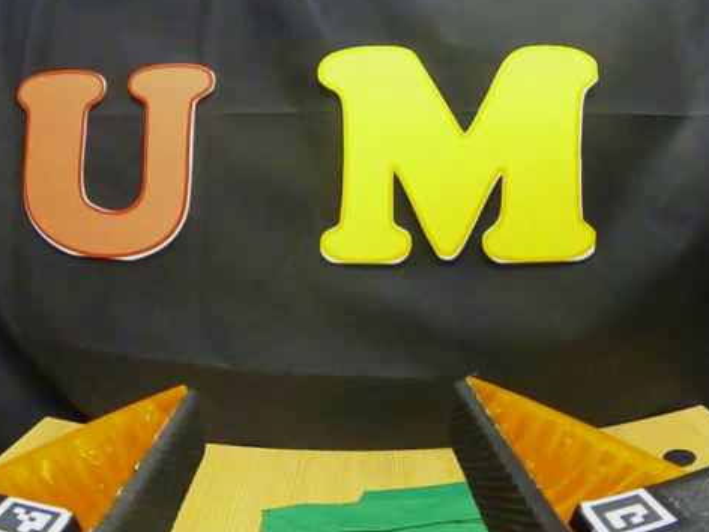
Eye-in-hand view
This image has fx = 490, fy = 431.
Q: What's the camera depth reading for pixel 150,386 in cm?
A: Around 63.1 cm
Q: camera to pixel 509,316 distance pls
(Unit: cm)
A: Around 60.3 cm
Q: From the viewpoint of this shot, is pixel 670,35 under 110 cm away? Write 1 for yes and 0 for no.
A: 1
